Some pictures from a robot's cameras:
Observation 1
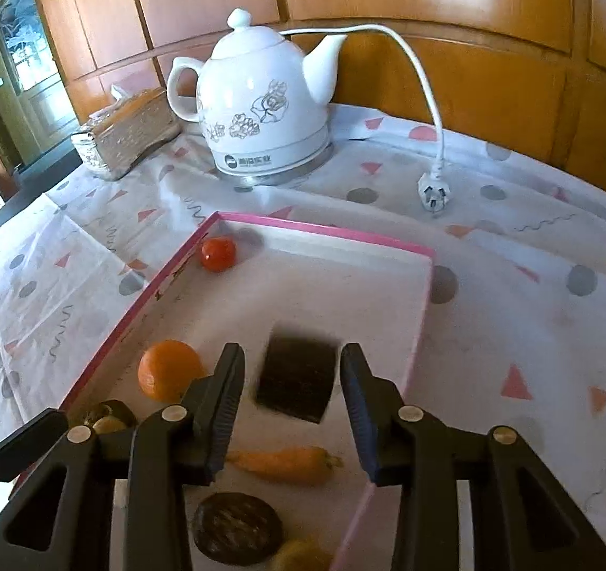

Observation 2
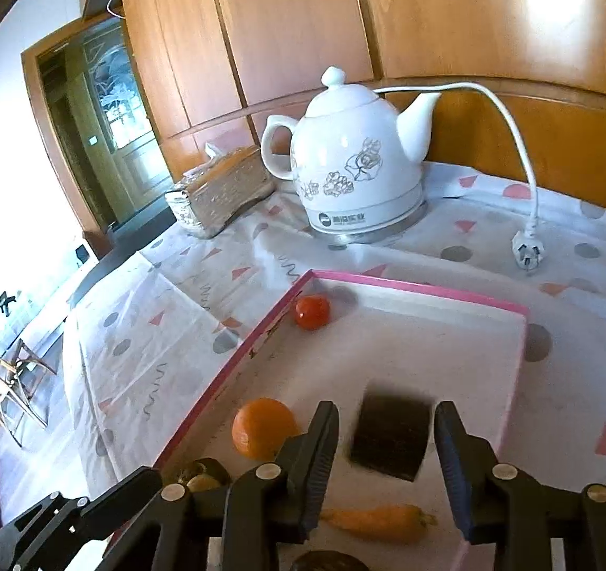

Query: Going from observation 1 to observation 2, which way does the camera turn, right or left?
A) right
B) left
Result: B
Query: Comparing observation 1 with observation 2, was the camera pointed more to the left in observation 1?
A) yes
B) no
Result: B
